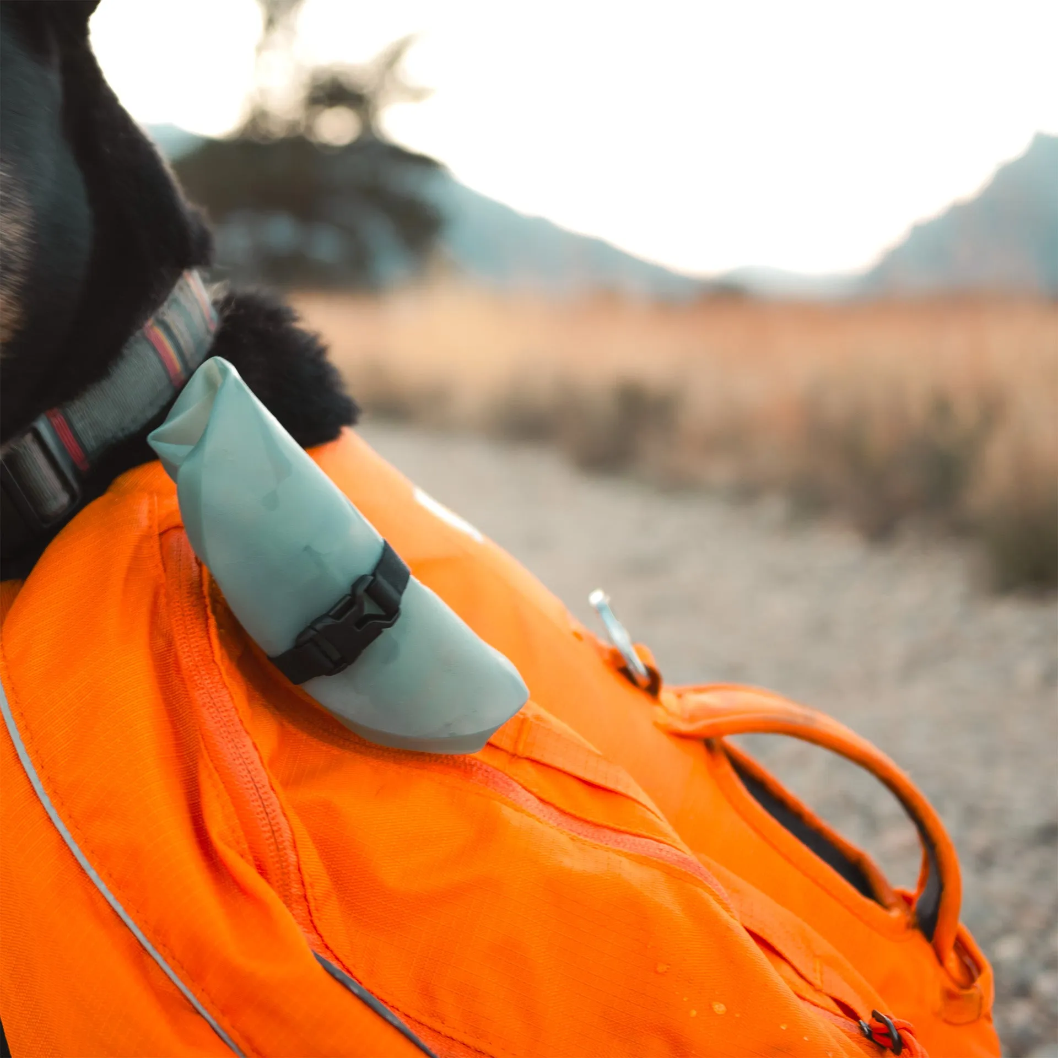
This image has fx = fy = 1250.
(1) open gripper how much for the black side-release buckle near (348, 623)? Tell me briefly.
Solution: 0.7 inches or so.
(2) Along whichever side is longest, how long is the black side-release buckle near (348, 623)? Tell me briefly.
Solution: 2.2 inches.
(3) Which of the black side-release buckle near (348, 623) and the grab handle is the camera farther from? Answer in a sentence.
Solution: The more distant is the grab handle.
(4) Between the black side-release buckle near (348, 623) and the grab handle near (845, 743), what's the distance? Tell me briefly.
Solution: Best guess: 9.2 inches.
